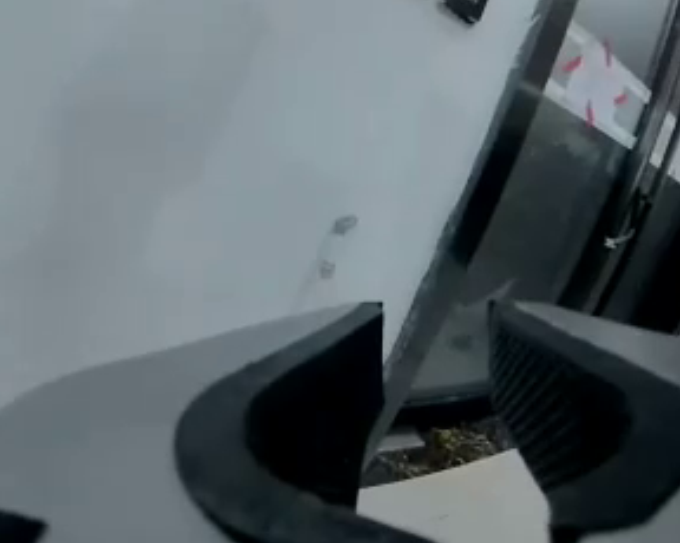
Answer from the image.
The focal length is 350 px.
How far into the scene is the spot at [506, 60], counting from the camera? -> 510 mm
How far into the scene is the spot at [334, 258], counting from the camera? -> 652 mm
How far into the scene is the spot at [633, 5], counting from the camera? -> 642 mm
How far into the scene is the spot at [582, 206], counting from the camera? -> 1046 mm
How far into the scene is the spot at [112, 74], counting from the camera? -> 403 mm
How far into the scene is the spot at [194, 55], counting from the camera? -> 413 mm
